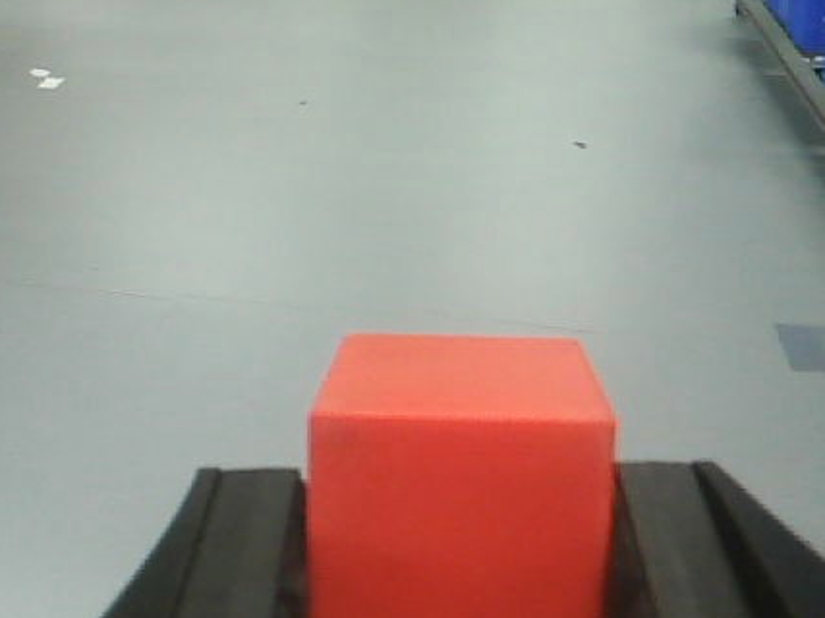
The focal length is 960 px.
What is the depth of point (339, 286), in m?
1.798
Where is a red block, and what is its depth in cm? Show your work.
Location: (460, 452)
Opposite edges: (309, 509), (610, 517)
Size in pixels = sqrt((610 - 309)^2 + (517 - 509)^2) = 301 px
True size: about 3.5 cm
Depth = focal length * true size / size in pixels = 960 * 3.5 / 301 = 11.2 cm
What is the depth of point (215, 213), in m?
2.003
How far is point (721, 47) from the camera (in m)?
2.830
